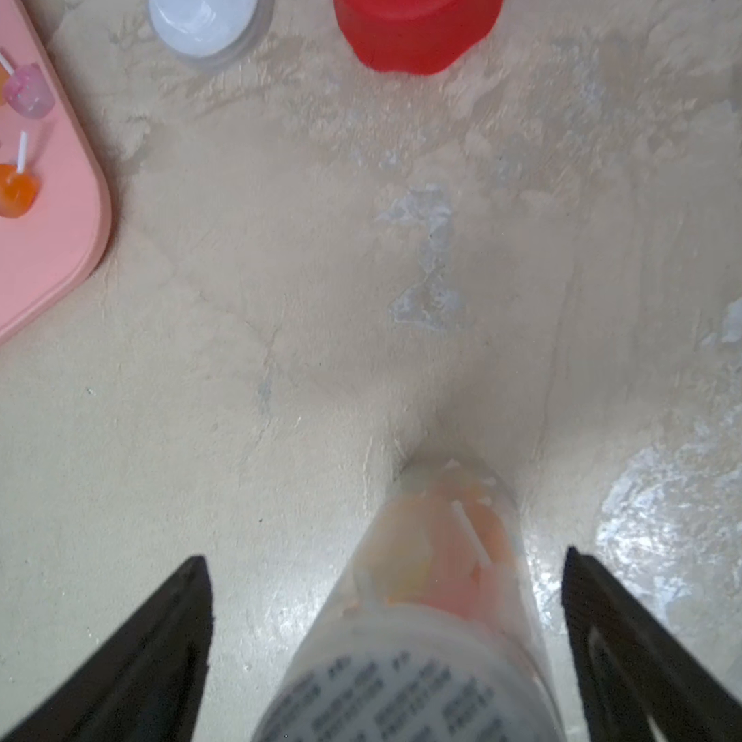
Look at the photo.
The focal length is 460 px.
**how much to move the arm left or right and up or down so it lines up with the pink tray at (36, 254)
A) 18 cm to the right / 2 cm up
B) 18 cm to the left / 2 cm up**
B)

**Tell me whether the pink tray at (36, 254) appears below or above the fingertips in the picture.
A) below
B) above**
B)

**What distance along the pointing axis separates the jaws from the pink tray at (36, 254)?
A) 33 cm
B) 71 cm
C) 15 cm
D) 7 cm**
C)

